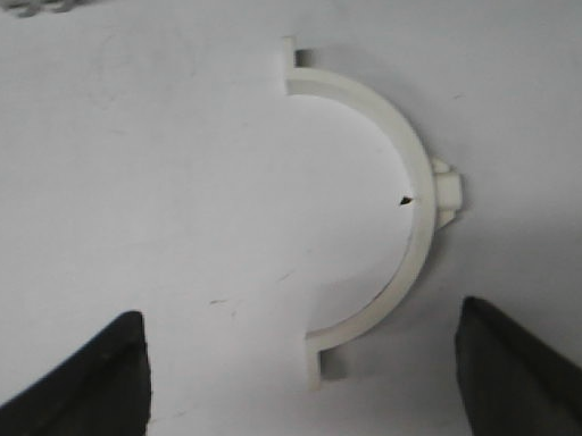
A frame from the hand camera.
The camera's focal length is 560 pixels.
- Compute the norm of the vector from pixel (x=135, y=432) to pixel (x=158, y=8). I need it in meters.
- about 0.223 meters
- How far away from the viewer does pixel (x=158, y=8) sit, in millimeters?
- about 273 millimeters
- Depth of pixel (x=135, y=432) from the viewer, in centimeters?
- about 10.5 centimeters
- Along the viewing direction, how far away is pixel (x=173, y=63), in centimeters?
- about 27.0 centimeters
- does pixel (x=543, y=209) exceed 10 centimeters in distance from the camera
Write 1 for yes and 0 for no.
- 1
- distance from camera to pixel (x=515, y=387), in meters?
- about 0.090 meters
